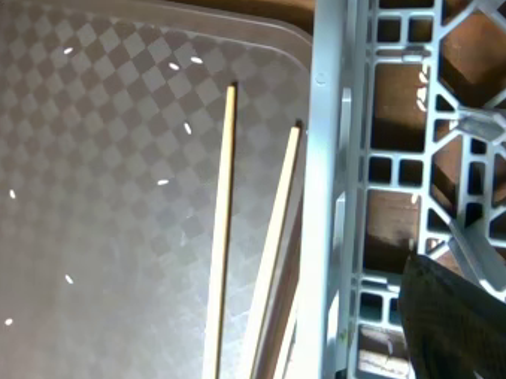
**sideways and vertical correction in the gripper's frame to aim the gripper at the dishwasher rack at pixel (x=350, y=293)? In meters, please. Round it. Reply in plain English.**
To center the dishwasher rack at pixel (x=350, y=293) on the tool axis, the gripper moves 0.07 m to the right and 0.08 m down.

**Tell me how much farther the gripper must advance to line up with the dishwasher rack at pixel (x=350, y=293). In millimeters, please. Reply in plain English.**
Along the gripper's pointing direction, the dishwasher rack at pixel (x=350, y=293) lies ahead of the fingertips by 85 mm.

